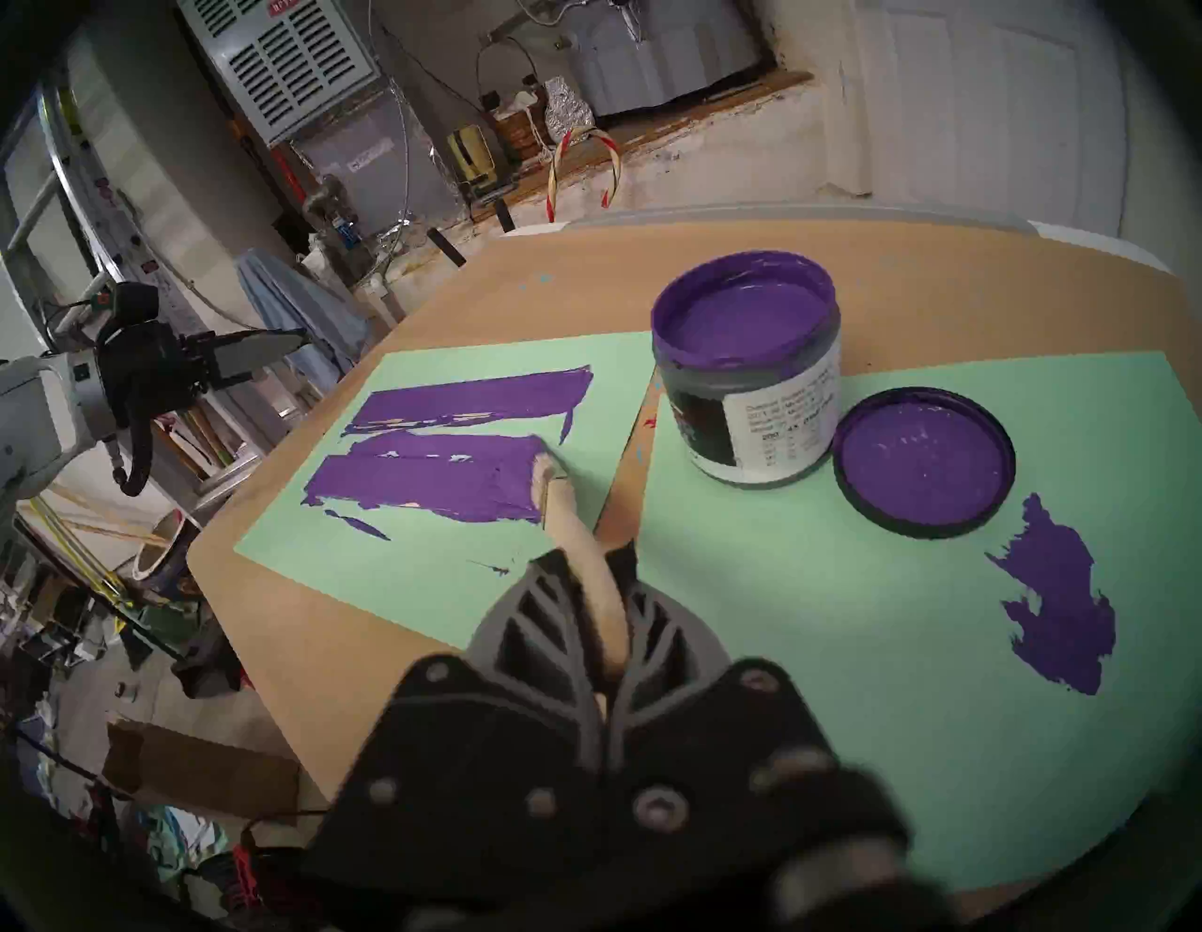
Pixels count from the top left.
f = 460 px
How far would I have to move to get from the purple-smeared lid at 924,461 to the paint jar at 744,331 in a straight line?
9.2 centimetres
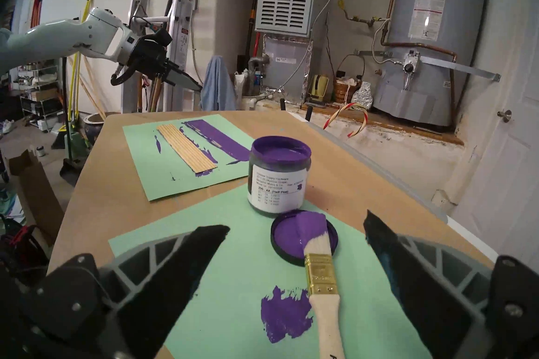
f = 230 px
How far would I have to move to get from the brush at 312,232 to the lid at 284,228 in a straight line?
3.7 centimetres
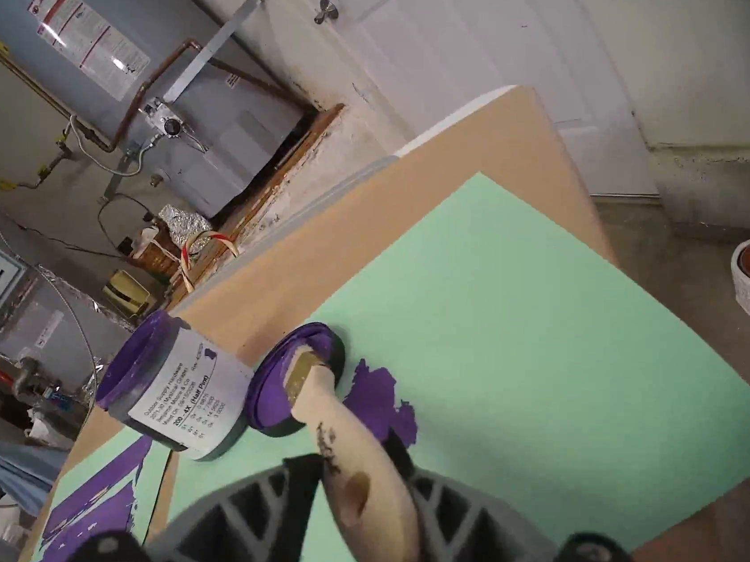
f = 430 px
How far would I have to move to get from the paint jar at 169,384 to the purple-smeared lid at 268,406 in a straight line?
5.7 centimetres
